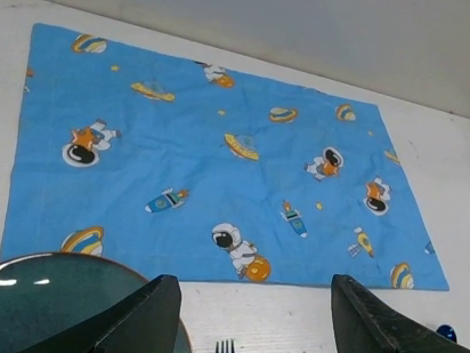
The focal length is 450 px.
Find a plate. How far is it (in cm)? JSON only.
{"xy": [22, 301], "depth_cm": 36.9}
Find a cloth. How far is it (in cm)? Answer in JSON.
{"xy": [194, 170], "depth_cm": 54.4}
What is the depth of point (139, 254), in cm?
45.6
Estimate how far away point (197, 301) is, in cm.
45.7
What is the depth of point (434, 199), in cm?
72.5
